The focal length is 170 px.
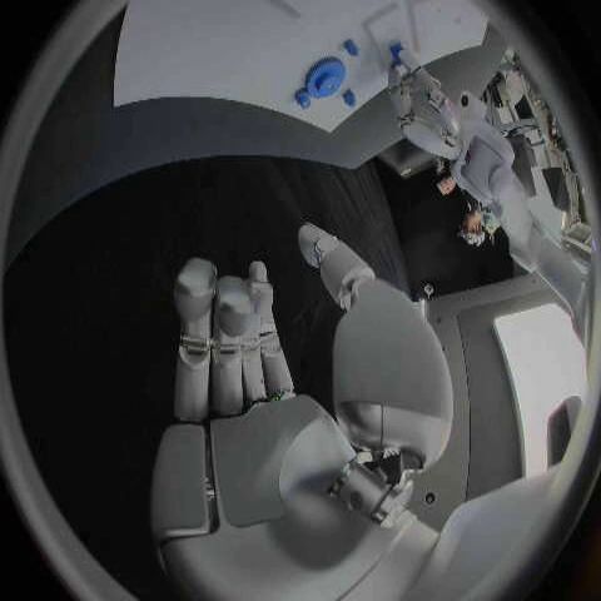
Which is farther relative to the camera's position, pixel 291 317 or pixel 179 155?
pixel 291 317

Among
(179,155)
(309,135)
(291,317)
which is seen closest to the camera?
(179,155)

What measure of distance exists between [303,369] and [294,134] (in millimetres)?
674

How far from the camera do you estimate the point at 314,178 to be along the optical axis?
93.8 cm

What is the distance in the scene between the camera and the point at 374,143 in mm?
469

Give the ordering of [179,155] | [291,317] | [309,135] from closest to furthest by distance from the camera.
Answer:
1. [179,155]
2. [309,135]
3. [291,317]

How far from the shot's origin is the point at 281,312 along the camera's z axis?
0.676 m

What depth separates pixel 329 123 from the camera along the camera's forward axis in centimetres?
27.9

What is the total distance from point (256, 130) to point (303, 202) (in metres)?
0.667

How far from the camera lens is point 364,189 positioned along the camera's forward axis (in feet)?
5.337

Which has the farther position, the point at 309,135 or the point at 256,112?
the point at 309,135

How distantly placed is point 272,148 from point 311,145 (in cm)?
11.7

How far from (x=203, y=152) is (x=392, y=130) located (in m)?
0.574

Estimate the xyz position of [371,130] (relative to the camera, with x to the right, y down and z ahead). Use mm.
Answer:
(222, -398, 371)

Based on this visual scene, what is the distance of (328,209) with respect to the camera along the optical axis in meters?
1.031

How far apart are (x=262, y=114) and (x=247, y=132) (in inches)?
1.40

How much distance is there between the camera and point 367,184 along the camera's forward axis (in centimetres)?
171.8

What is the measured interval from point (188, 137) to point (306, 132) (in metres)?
0.233

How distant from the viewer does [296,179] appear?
81.4 cm

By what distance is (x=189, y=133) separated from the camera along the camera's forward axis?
0.500 ft

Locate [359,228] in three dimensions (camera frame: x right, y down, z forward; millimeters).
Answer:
(587, -525, 1422)

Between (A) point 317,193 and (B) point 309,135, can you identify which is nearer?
(B) point 309,135

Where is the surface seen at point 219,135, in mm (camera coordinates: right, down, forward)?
(-110, -193, 189)
